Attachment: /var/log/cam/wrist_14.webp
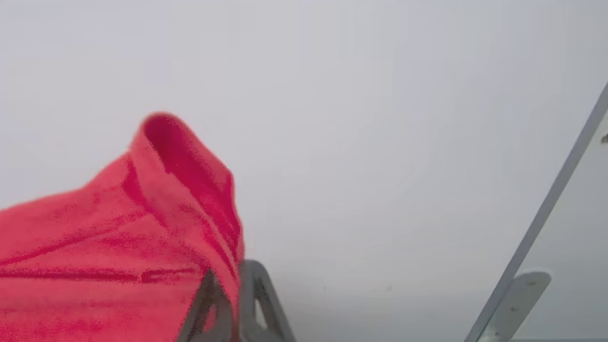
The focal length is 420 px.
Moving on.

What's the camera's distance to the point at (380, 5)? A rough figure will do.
270mm.
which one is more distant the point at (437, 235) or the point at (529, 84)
The point at (437, 235).
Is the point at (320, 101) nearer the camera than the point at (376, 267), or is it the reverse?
The point at (320, 101).
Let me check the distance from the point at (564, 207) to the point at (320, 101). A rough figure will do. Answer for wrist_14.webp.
272mm.
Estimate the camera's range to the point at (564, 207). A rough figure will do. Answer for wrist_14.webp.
429mm.
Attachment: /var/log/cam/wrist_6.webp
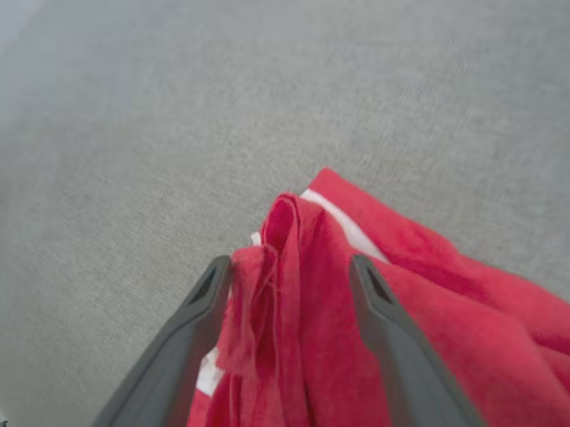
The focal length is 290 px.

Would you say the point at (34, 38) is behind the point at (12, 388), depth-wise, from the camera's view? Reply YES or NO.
YES.
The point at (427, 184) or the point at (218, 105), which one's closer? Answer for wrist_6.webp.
The point at (427, 184).
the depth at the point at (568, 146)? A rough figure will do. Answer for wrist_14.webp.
353mm.
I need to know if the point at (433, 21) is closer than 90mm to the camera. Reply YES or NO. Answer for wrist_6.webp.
NO.
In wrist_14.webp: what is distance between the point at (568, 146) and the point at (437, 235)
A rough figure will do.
114mm.
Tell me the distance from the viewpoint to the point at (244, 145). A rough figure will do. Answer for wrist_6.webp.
189mm.
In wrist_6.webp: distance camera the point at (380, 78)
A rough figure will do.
184mm.
